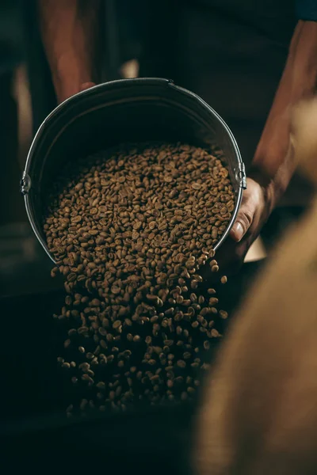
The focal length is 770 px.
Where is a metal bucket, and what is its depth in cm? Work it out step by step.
Position in the image: (122, 125)
Edge pixels: (28, 152), (219, 115)
Span in the image = sqrt((219 - 28)**2 + (152 - 115)**2) = 195 px
True span ~ 25.0 cm
Depth = focal length * true span / span in the image = 770 * 25.0 / 195 = 98.7 cm
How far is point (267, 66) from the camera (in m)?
1.21
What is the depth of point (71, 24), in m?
1.09
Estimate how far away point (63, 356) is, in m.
1.02
